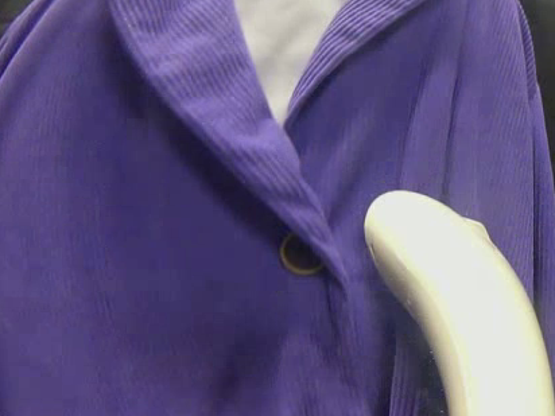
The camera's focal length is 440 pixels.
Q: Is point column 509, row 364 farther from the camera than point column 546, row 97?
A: No.
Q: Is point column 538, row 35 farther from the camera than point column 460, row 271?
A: Yes.
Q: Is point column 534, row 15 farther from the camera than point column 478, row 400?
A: Yes.
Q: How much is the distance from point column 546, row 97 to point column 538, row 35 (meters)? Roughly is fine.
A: 0.18 meters.
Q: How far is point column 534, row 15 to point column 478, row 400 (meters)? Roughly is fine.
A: 0.94 meters.
